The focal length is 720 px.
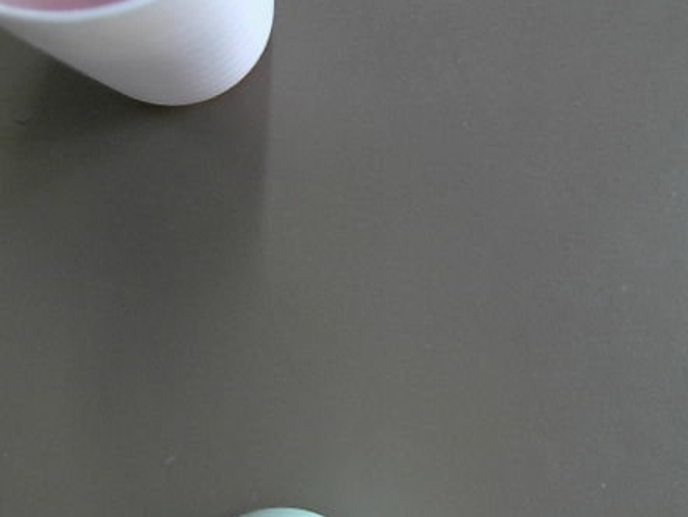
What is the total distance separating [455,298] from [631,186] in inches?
2.45

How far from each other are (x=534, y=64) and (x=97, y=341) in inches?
5.90

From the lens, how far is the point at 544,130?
0.693 ft

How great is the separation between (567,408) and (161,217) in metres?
0.129

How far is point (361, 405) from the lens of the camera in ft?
0.668

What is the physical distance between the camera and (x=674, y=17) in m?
0.214

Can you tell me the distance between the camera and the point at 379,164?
8.31 inches

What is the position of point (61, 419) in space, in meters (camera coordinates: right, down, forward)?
(-0.078, 0.045, 0.205)

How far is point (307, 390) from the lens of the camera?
0.204m

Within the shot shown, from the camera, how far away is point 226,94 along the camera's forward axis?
215mm

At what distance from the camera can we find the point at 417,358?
20.5 centimetres

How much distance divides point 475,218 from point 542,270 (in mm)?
25

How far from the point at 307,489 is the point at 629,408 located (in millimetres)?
95

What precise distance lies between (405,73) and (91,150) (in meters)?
0.093

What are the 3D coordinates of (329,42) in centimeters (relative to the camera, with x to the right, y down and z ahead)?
(-0.4, -6.3, 21.6)

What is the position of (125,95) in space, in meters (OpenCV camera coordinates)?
(-0.063, -0.047, 0.215)

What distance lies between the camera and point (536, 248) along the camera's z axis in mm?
207

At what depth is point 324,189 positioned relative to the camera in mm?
211
